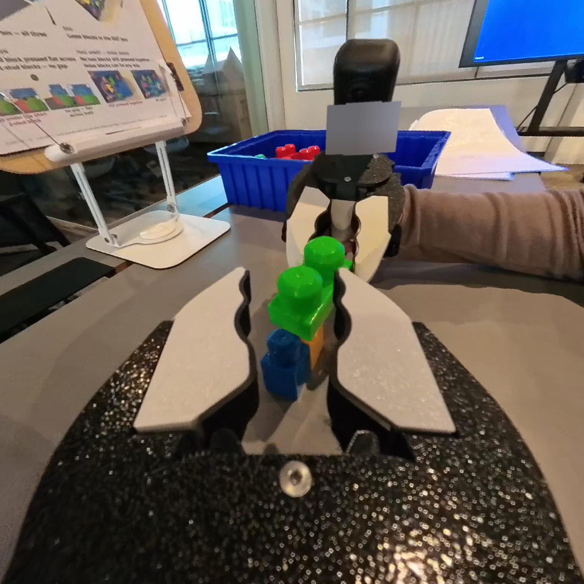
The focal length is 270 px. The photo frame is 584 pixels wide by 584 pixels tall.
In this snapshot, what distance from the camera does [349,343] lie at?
8.4cm

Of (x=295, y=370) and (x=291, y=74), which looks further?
(x=291, y=74)

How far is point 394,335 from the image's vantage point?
88 mm

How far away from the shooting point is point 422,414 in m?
0.065

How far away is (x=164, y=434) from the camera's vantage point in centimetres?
6.1

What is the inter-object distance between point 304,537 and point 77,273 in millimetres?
501

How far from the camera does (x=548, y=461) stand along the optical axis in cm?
18.3

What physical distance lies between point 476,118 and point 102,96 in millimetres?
1018

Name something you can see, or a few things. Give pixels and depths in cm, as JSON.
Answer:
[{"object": "green two-stud block", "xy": [300, 302], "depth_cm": 15.5}, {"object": "yellow block", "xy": [317, 348], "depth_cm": 25.0}, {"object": "blue block", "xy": [284, 369], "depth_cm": 21.0}, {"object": "white stand", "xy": [158, 243], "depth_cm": 46.7}, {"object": "grey table", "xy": [74, 352], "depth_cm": 29.1}, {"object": "blue bin", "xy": [249, 173], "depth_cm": 52.6}]

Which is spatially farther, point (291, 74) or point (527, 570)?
point (291, 74)

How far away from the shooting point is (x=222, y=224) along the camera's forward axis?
1.676ft

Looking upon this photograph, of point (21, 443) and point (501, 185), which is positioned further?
point (501, 185)

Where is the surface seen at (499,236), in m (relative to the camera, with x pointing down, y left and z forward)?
(-0.062, -0.230, 0.299)

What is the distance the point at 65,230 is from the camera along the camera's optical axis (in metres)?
2.472

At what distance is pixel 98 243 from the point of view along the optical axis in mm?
483

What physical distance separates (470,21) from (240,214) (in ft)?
8.609

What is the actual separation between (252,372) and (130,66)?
1.714ft

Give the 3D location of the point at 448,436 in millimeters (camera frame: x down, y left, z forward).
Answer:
(32, -35, 61)
